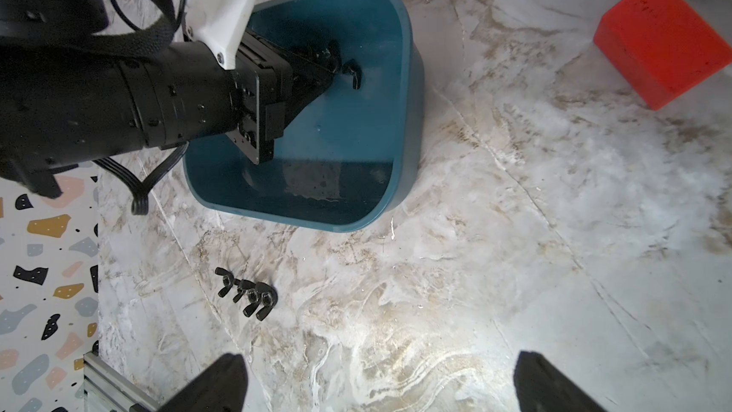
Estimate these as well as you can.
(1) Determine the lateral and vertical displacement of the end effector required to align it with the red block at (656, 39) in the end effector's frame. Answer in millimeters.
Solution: right: 142, up: 93
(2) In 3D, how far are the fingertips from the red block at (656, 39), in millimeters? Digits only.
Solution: 201
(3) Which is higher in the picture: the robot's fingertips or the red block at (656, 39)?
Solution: the red block at (656, 39)
